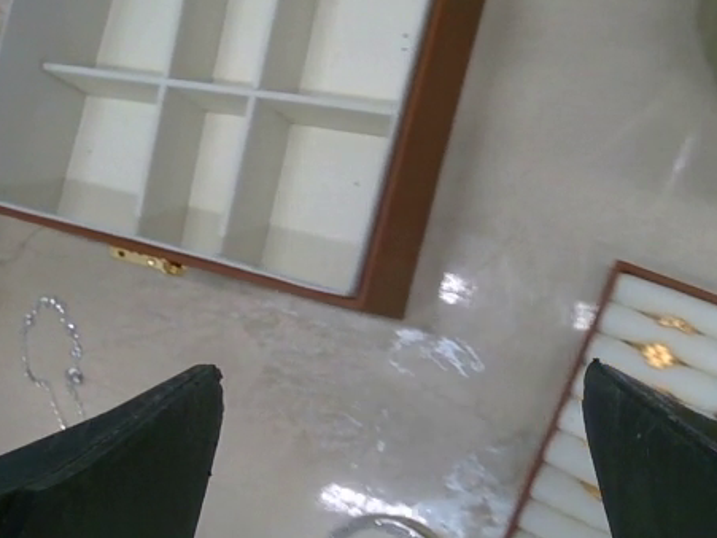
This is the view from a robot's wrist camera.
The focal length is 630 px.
the wooden jewelry box at <224, 93> left or right of hand - Left.
end effector to the wooden jewelry box at <224, 93> axial - 19.2 cm.
